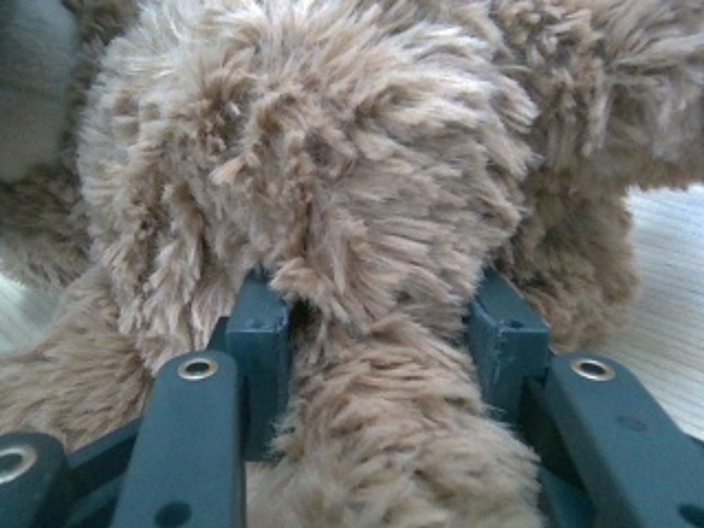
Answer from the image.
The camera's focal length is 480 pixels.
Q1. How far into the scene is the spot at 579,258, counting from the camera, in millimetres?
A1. 101 millimetres

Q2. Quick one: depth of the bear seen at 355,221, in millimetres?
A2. 77 millimetres

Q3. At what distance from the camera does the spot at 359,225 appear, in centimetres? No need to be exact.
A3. 8 centimetres

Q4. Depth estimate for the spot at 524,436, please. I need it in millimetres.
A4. 76 millimetres

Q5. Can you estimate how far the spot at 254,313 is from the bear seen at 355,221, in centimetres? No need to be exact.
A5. 2 centimetres

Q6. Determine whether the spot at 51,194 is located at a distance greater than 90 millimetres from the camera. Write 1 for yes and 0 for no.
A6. 1

